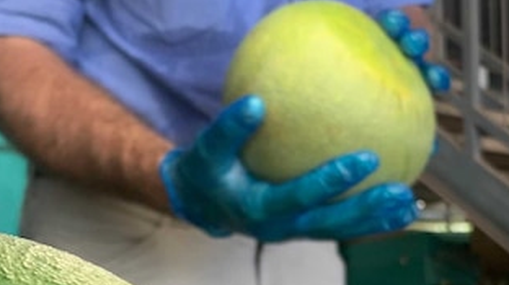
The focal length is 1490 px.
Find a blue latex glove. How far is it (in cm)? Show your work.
Location: (281, 202)
Opposite edges: (160, 166), (415, 215)
Span in pixels = sqrt((415 - 160)^2 + (215 - 166)^2) = 260 px
Physical span: about 18.8 cm
Distance from the camera = focal length * physical span / span in pixels = 1490 * 18.8 / 260 = 107.7 cm
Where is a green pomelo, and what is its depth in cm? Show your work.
Location: (331, 93)
Opposite edges: (239, 46), (433, 147)
Span in pixels = sqrt((433 - 239)^2 + (147 - 46)^2) = 219 px
Physical span: about 15.7 cm
Distance from the camera = focal length * physical span / span in pixels = 1490 * 15.7 / 219 = 106.8 cm
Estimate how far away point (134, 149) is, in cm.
113.4
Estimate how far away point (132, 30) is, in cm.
123.3
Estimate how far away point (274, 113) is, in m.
1.06
